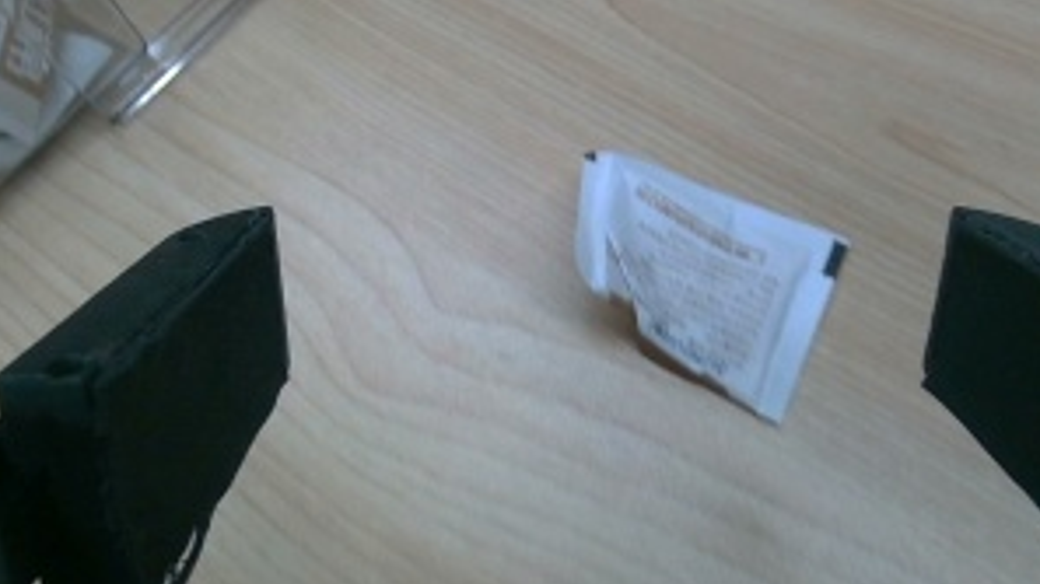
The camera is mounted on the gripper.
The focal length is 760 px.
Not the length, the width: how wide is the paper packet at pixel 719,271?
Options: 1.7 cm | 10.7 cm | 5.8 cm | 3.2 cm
5.8 cm

